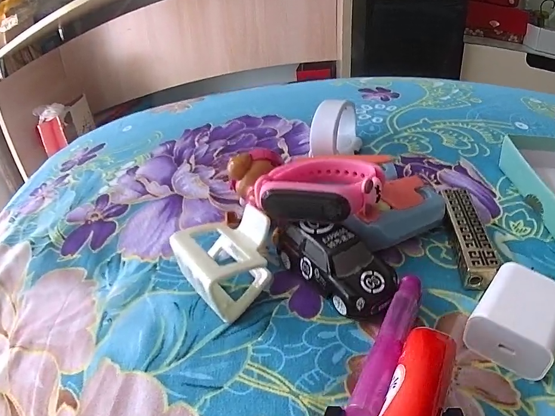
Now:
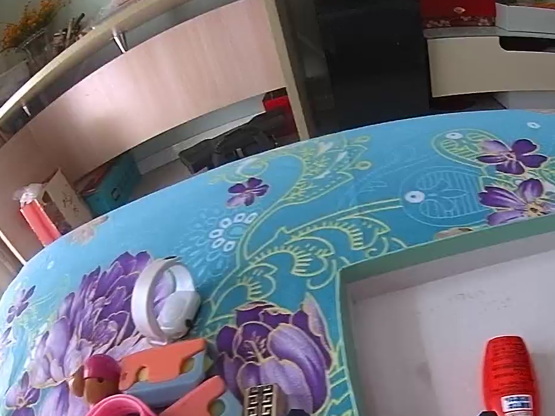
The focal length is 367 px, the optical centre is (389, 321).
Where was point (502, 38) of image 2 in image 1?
[529, 55]
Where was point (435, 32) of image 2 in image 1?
[470, 39]
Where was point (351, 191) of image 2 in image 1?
[473, 111]
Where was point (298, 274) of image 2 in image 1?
[449, 146]
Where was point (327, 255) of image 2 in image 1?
[469, 140]
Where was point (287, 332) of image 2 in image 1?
[452, 173]
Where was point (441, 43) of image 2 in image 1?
[476, 50]
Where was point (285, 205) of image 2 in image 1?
[421, 107]
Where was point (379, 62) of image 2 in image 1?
[418, 54]
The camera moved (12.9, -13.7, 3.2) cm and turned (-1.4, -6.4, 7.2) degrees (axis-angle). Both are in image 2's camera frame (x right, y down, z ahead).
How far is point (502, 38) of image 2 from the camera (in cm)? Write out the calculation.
In image 1: (529, 55)
Lens distortion: too large to triangulate
Estimated depth: about 96.1 cm
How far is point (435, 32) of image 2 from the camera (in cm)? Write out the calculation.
In image 1: (470, 39)
Lens distortion: too large to triangulate
Estimated depth: about 97.3 cm
